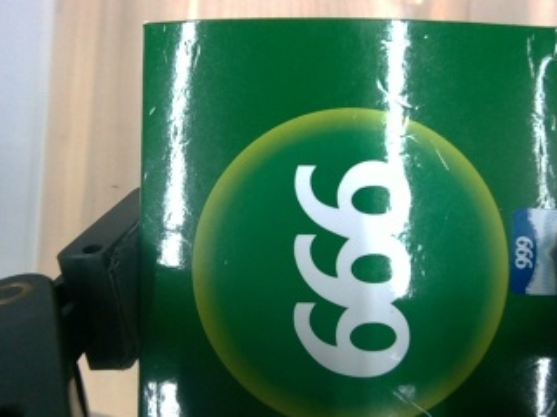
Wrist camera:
Would you say the green box located at (x=352, y=216) lies more than 10 cm from where the camera is? Write 1 for yes and 0 for no.
0
I want the one farther from the camera, the surface at (x=70, y=223) or the surface at (x=154, y=301). Tell me briefly.
Looks like the surface at (x=70, y=223).
is the surface at (x=126, y=350) closer than 20 cm to the camera
Write 1 for yes and 0 for no.
1
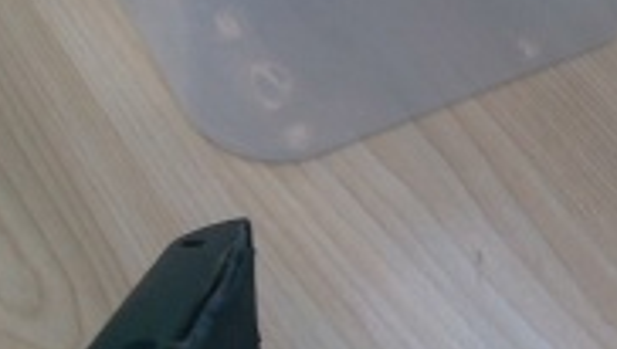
Would you say the surface at (x=218, y=5) lies more than 30 cm from where the camera is? Write 1 for yes and 0 for no.
0
is the surface at (x=405, y=347) closer than 40 cm to the camera
Write 1 for yes and 0 for no.
1
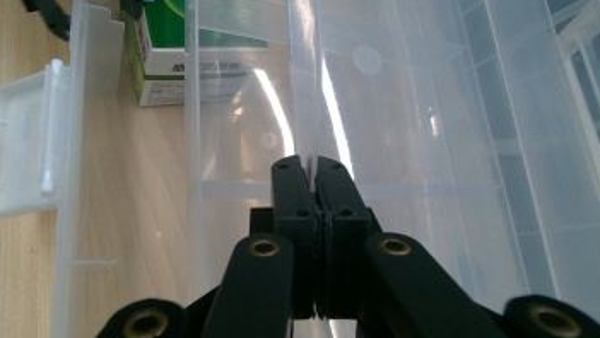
Would you say the surface at (x=43, y=243) lies more than 37 cm from where the camera is? Write 1 for yes and 0 for no.
0
is the surface at (x=26, y=311) closer than 10 cm to the camera
Write 1 for yes and 0 for no.
0
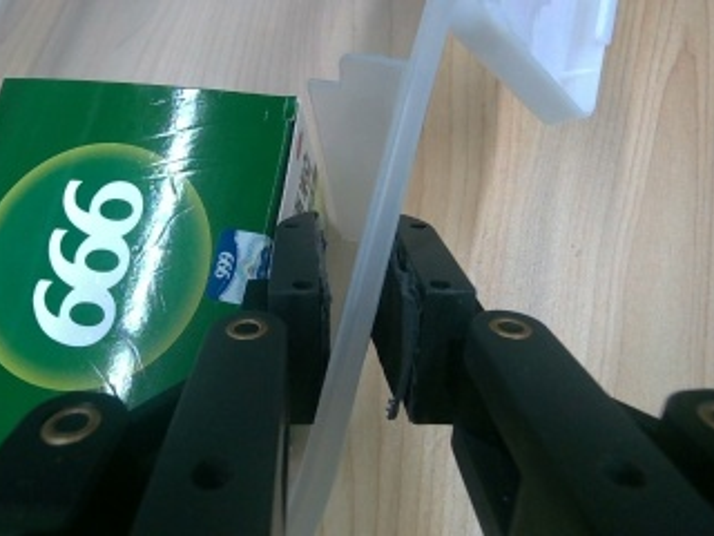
Would you say the green box located at (x=90, y=257) lies more than 20 cm from where the camera is? Write 1 for yes and 0 for no.
0
is the surface at (x=248, y=244) closer than 5 cm to the camera
Write 1 for yes and 0 for no.
0
